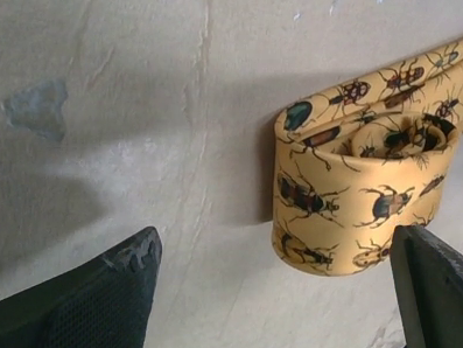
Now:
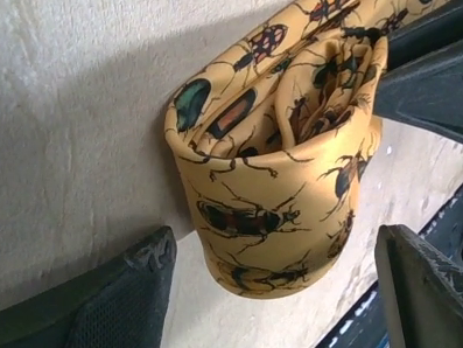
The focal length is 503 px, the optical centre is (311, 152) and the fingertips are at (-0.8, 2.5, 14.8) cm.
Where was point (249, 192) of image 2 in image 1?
[308, 174]
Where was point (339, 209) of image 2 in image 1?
[374, 228]
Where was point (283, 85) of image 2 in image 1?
[361, 132]
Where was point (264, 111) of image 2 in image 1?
[343, 141]
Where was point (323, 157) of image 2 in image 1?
[370, 175]
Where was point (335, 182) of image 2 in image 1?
[374, 202]
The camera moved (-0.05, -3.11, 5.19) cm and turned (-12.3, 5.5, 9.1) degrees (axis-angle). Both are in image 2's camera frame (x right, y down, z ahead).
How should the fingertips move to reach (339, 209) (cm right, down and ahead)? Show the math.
Same point in image 1: (374, 228)
Lens distortion: small
With the camera's turn undone = (374, 228) rotated by (12.3, -5.5, -9.1) degrees = (328, 113)
Shift in y = 113 - 209 = -96 px
Pixels from centre = 113 - 152 = -39 px
Depth = (focal length * move down - pixels from centre * move ahead) / shift = (503 * (-3.11) - (-39) * 5.19) / (-96) = (-1564.33 - (-202.41)) / (-96) = -1361.92 / (-96) = 14.2 cm
Right of the camera = (x - centre x) * depth / focal length = (339 - 311) * 14.2 / 503 = 0.8 cm
Down from the camera = (y - centre y) * depth / focal length = (209 - 152) * 14.2 / 503 = 1.6 cm
From the fingertips = (right, down, depth) - fingertips = (0.8, 1.6, 14.2) - (-0.8, 2.5, 14.8) = (1.6, -0.9, -0.6) cm
Would the fingertips close on that exact spot? maybe
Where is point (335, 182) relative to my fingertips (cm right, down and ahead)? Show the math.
Same point in image 1: (374, 202)
Lens distortion: small
With the camera's turn undone = (374, 202) rotated by (12.3, -5.5, -9.1) degrees = (324, 87)
Shift in y = 87 - 182 = -95 px
Pixels from centre = 87 - 152 = -65 px
Depth = (focal length * move down - pixels from centre * move ahead) / shift = (503 * (-3.11) - (-65) * 5.19) / (-95) = (-1564.33 - (-337.35)) / (-95) = -1226.98 / (-95) = 12.9 cm
Right of the camera = (x - centre x) * depth / focal length = (335 - 311) * 12.9 / 503 = 0.6 cm
Down from the camera = (y - centre y) * depth / focal length = (182 - 152) * 12.9 / 503 = 0.8 cm
From the fingertips = (right, down, depth) - fingertips = (0.6, 0.8, 12.9) - (-0.8, 2.5, 14.8) = (1.4, -1.7, -1.9) cm
Would the fingertips close on that exact spot? no
